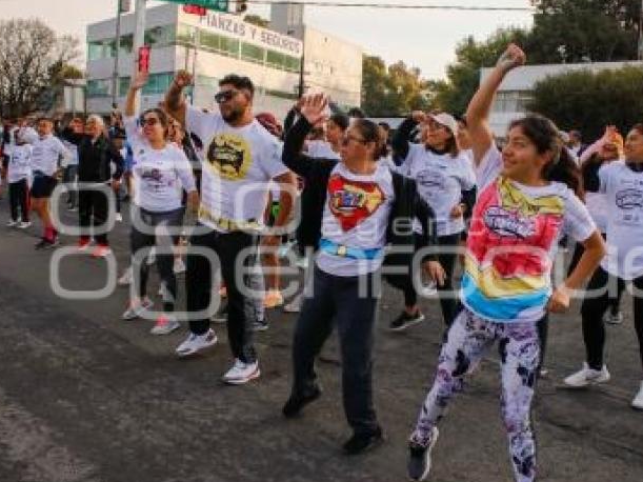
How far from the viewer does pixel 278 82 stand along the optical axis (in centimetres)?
6777

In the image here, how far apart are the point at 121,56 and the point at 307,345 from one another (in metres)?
65.3

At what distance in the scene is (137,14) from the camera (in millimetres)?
22052

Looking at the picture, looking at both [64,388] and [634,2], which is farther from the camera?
[634,2]

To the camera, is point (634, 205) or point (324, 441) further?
point (634, 205)

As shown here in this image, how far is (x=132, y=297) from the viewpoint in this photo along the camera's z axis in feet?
23.8

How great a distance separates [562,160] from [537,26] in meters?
64.9

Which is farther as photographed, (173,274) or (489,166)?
(173,274)

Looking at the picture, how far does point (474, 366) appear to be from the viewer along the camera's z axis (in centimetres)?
371

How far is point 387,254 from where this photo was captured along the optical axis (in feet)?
16.7

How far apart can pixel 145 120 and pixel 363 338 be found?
389 centimetres

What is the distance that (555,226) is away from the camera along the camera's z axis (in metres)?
3.48

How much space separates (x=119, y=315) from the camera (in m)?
7.31

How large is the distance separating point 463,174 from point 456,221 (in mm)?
506

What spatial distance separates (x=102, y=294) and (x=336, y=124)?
4031mm

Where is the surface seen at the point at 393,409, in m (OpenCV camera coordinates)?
(0.49, 1.17, 4.99)

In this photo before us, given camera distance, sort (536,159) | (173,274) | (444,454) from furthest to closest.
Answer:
1. (173,274)
2. (444,454)
3. (536,159)

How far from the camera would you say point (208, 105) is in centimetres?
5311

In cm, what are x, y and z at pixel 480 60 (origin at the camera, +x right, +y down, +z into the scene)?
(1705, -1936, 7713)

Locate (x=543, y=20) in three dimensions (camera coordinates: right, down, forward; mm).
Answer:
(19522, -19382, 63005)

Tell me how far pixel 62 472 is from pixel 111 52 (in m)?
69.2

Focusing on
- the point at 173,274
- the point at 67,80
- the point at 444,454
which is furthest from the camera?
the point at 67,80

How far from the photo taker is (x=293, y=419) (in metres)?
4.74
